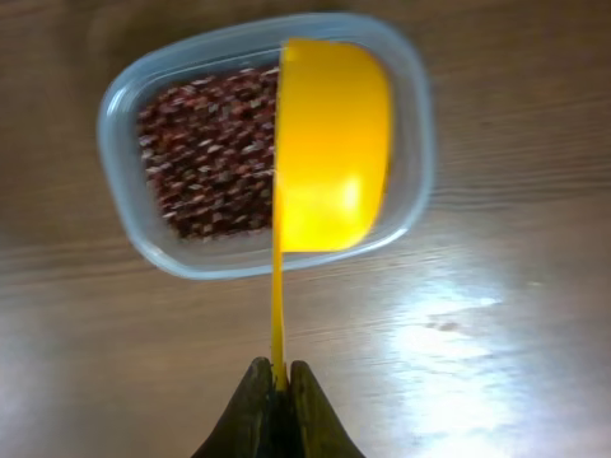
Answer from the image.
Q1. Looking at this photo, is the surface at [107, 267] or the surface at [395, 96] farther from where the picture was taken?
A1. The surface at [107, 267].

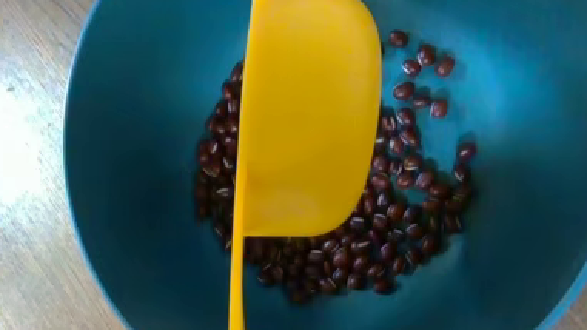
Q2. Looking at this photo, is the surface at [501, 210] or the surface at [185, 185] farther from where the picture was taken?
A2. The surface at [185, 185].

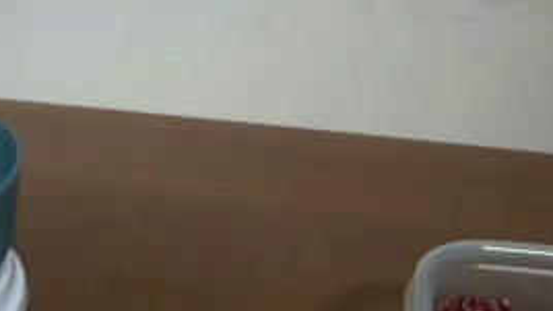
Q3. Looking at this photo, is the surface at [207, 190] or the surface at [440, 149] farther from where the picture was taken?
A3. The surface at [440, 149].

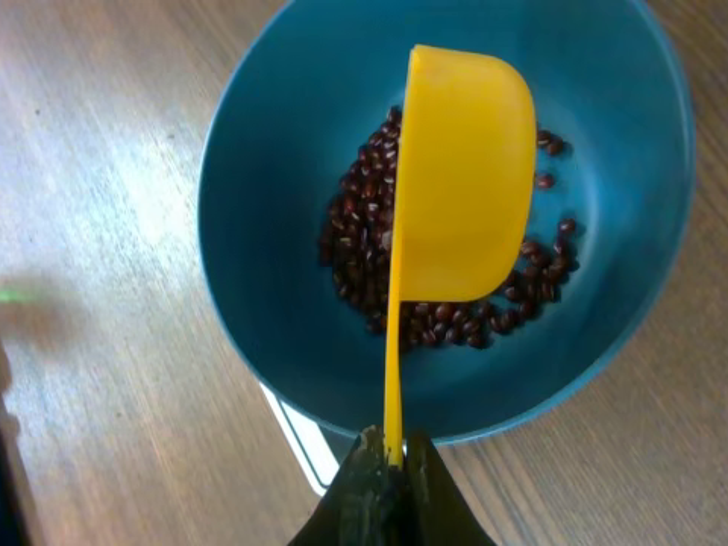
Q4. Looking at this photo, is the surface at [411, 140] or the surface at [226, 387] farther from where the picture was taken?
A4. The surface at [226, 387].

